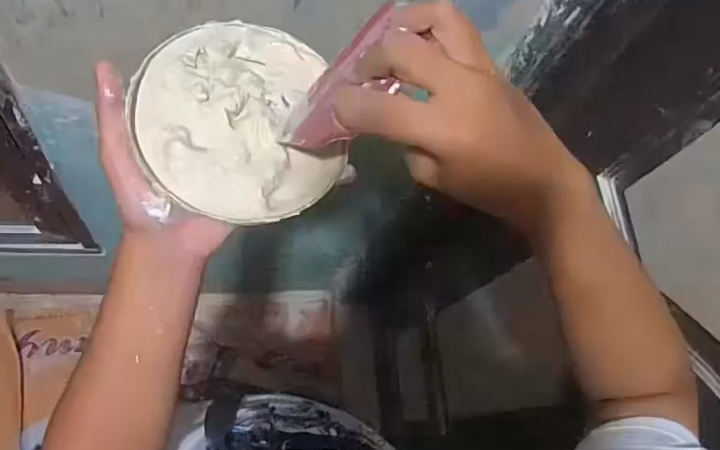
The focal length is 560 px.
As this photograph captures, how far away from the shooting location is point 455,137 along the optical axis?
0.873 ft

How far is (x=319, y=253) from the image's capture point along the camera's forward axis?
1427mm

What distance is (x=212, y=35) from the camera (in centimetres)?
36.5

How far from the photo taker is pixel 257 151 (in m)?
0.349

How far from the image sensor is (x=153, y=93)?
1.099 ft

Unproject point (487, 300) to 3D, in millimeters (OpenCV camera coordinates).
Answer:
(211, 124, 890)

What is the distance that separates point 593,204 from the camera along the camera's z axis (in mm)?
307

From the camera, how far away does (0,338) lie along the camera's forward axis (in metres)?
1.256

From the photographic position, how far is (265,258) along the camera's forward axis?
1.420 meters

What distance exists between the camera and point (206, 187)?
329 millimetres
